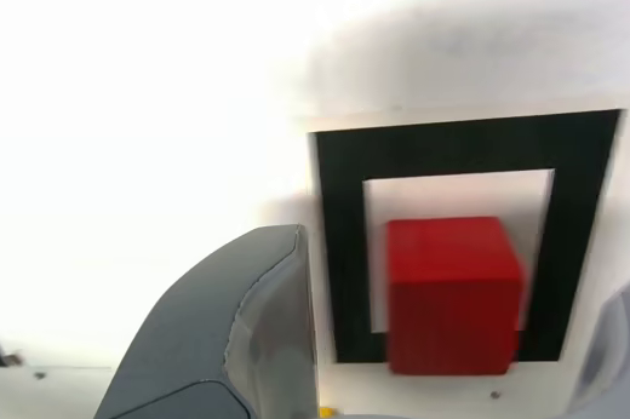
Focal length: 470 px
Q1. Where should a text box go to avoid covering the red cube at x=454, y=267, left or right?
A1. Left.

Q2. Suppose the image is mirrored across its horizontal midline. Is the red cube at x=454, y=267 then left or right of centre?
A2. Right.

